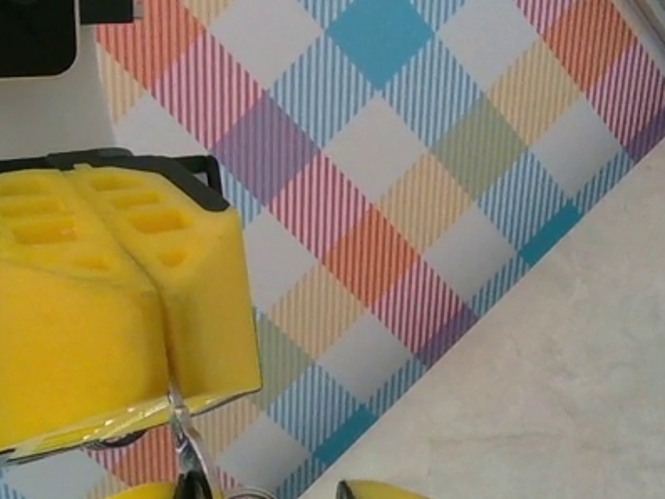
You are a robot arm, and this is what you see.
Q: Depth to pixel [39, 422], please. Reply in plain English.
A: Looks like 3.5 inches.
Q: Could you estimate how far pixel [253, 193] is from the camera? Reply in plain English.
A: The camera is 28.0 inches from pixel [253, 193].
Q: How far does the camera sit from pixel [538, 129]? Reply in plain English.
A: Depth: 31.2 inches.
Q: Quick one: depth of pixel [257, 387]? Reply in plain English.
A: About 4.3 inches.
